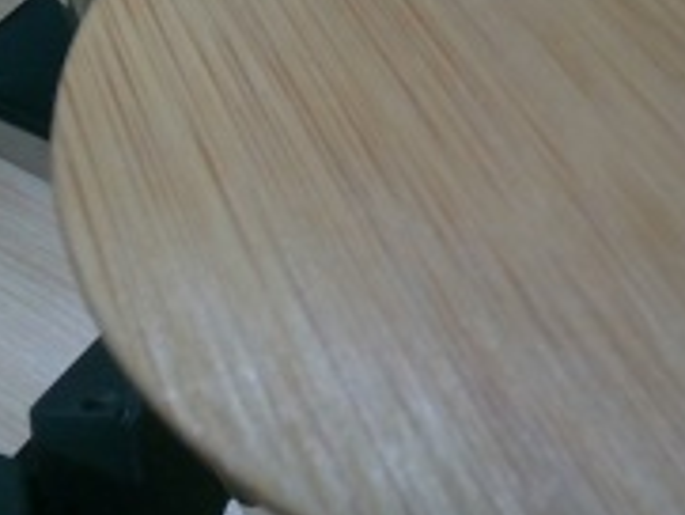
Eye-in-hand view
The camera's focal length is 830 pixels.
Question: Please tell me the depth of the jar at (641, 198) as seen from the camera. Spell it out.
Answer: Six centimetres

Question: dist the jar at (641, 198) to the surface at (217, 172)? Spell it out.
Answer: Three centimetres

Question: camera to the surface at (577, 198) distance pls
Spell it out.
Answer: Six centimetres

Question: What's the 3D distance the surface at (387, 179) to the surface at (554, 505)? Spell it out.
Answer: Three centimetres

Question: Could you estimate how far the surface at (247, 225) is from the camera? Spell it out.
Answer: Seven centimetres

